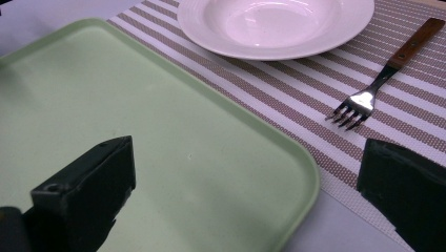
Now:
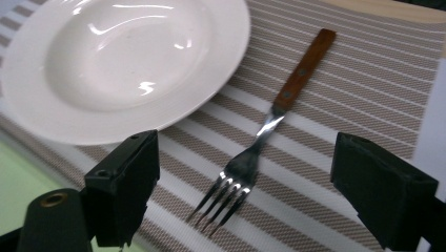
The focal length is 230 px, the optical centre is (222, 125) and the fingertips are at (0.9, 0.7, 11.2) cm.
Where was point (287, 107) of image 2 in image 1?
[397, 70]
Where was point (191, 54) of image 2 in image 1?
[312, 28]
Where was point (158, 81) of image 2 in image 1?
[284, 39]
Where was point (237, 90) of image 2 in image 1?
[350, 55]
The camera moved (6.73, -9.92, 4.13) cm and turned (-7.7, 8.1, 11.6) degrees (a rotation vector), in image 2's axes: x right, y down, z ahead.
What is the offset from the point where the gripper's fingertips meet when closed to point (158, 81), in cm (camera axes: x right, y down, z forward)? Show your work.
In image 1: (284, 39)
Lens distortion: small
Without the rotation = (284, 39) rotated by (7.7, -8.1, -11.6) degrees = (231, -4)
Shift in y = -4 - 81 = -85 px
Pixels from centre = -4 - 125 = -129 px
Depth = (focal length × move down - pixels from centre × move ahead) / shift = (230 × (-9.92) - (-129) × 4.13) / (-85) = (-2281.6 - (-532.77)) / (-85) = -1748.83 / (-85) = 20.6 cm
Right of the camera = (x - centre x) × depth / focal length = (158 - 222) × 20.6 / 230 = -5.7 cm
Down from the camera = (y - centre y) × depth / focal length = (81 - 125) × 20.6 / 230 = -3.9 cm
Offset = (right, down, depth) - fingertips = (-5.7, -3.9, 20.6) - (0.9, 0.7, 11.2) = (-6.6, -4.6, 9.4) cm
Would closing now pinch that exact spot? no
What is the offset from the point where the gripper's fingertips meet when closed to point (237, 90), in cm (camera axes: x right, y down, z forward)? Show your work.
In image 1: (350, 55)
Lens distortion: small
Without the rotation = (350, 55) rotated by (7.7, -8.1, -11.6) degrees = (297, 4)
Shift in y = 4 - 90 = -86 px
Pixels from centre = 4 - 125 = -121 px
Depth = (focal length × move down - pixels from centre × move ahead) / shift = (230 × (-9.92) - (-121) × 4.13) / (-86) = (-2281.6 - (-499.73)) / (-86) = -1781.87 / (-86) = 20.7 cm
Right of the camera = (x - centre x) × depth / focal length = (237 - 222) × 20.7 / 230 = 1.4 cm
Down from the camera = (y - centre y) × depth / focal length = (90 - 125) × 20.7 / 230 = -3.1 cm
Offset = (right, down, depth) - fingertips = (1.4, -3.1, 20.7) - (0.9, 0.7, 11.2) = (0.5, -3.8, 9.5) cm
Would closing now pinch that exact spot? no
